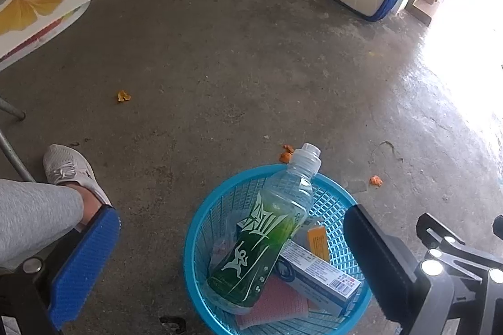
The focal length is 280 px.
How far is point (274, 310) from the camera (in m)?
0.326
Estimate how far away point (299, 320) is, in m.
0.327
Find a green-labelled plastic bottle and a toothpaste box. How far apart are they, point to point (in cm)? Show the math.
Green-labelled plastic bottle: at (284, 200), depth ~ 31.7 cm
Toothpaste box: at (314, 278), depth ~ 29.3 cm
Offset across the image ~ 10.4 cm
Depth offset = 31.7 - 29.3 = 2.4 cm
Total distance = sqrt(offset across the image**2 + depth offset**2) = sqrt(10.4**2 + 2.4**2) = 10.7 cm
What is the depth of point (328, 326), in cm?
27.4
